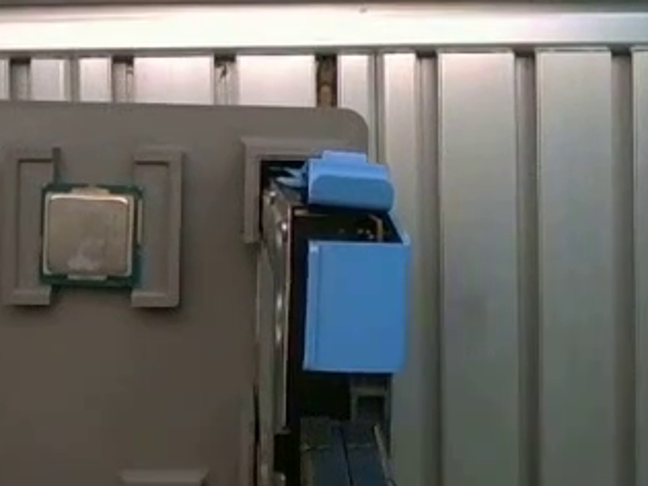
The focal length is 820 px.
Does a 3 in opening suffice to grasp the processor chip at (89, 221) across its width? Yes
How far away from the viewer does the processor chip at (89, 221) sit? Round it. Its depth is about 30 cm.
